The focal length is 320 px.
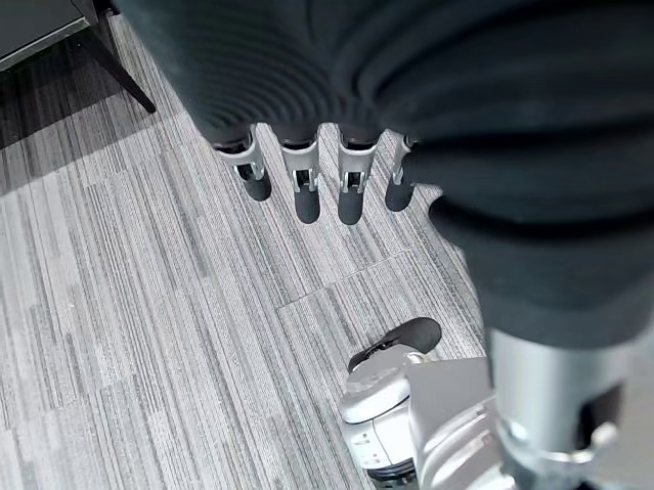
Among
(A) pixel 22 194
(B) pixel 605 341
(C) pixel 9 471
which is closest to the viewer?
(B) pixel 605 341

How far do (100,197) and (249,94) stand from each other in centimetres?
82.5

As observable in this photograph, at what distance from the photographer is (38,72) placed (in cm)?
84.0

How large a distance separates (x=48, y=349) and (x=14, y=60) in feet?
1.731

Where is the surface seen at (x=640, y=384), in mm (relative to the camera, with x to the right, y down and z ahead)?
(95, 42, 92)

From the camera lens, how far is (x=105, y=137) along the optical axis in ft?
2.535

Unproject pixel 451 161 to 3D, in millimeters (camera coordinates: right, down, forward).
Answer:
(20, -13, 52)

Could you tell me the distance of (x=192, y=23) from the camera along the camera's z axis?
5.2 cm

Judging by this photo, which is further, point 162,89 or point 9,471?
point 162,89

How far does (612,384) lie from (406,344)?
490 millimetres

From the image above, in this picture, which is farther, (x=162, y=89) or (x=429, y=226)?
(x=162, y=89)

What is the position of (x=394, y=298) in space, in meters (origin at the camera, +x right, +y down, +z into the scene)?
(0.133, 0.105, 0.617)

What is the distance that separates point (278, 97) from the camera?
68 millimetres

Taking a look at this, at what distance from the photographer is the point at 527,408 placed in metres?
0.081

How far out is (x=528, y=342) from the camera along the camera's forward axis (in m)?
0.067

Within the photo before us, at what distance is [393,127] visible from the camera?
0.062 metres

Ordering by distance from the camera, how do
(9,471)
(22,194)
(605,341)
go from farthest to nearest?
(22,194), (9,471), (605,341)

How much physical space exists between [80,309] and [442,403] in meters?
0.749

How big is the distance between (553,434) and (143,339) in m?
0.712

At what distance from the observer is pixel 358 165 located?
0.471ft

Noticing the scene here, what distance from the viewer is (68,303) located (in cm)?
67.2

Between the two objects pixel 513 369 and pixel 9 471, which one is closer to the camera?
pixel 513 369

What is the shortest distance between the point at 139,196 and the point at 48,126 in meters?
0.316
